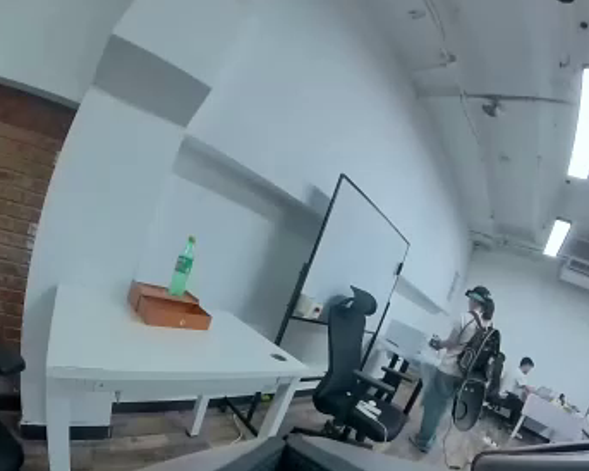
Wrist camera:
**Question:** How much distance separates the camera from the green bottle located at [184, 270]? Measure in meters. Use a full sentence.
**Answer:** From the viewpoint of this photo, the green bottle located at [184, 270] is 0.93 m away.

**Question:** Is the surface at [469, 439] or the surface at [170, 397] the nearer one? Use a full sentence.
**Answer:** Out of the surface at [469, 439] and the surface at [170, 397], closest to the camera is the surface at [170, 397].

**Question:** The surface at [346, 432] closer than 2 m to the lens? True or false?
**Answer:** true

**Question:** what is distance of the surface at [244, 174] to the camera
Measure in meters. Use a full sentence.
**Answer:** Seen from the camera, the surface at [244, 174] lies at a depth of 1.39 m.

